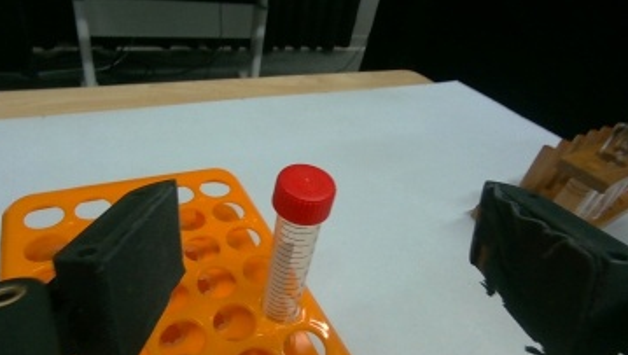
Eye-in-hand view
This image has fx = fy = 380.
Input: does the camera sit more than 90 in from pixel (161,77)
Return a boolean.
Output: False
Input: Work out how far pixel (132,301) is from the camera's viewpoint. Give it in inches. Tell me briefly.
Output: By my estimate, pixel (132,301) is 2.7 in from the camera.
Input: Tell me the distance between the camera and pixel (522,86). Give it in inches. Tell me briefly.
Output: The depth of pixel (522,86) is 42.1 in.
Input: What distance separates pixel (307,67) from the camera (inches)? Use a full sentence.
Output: In this image, the depth of pixel (307,67) is roughly 93.2 in.
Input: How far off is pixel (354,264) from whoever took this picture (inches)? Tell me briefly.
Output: Looking through the camera, pixel (354,264) is about 10.6 in away.
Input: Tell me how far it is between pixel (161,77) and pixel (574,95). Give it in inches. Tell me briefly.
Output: As the crow flies, pixel (161,77) to pixel (574,95) is 64.8 in.
